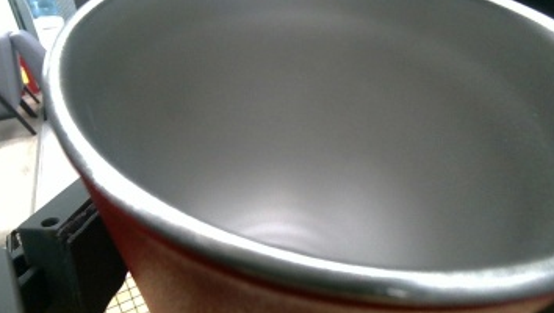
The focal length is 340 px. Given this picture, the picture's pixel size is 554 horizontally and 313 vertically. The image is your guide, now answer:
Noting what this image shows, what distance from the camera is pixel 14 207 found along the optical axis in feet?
5.79

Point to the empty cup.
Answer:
(323, 132)

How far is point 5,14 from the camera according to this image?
3729 millimetres

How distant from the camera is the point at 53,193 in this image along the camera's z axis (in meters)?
1.88

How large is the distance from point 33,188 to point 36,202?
19.5 centimetres

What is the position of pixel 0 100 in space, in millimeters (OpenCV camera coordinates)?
(-2208, -445, 2612)

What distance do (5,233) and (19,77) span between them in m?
1.97

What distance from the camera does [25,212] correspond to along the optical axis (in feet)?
5.64

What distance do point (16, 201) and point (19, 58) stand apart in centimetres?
187.4

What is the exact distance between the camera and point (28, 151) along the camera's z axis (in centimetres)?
243.6

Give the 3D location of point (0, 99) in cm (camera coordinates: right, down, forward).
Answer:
(-220.4, -45.7, 260.7)

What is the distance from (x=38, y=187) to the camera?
1948 millimetres

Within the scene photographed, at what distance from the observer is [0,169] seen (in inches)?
85.54

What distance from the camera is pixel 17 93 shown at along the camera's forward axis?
2.82m

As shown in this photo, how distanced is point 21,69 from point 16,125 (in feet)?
1.74
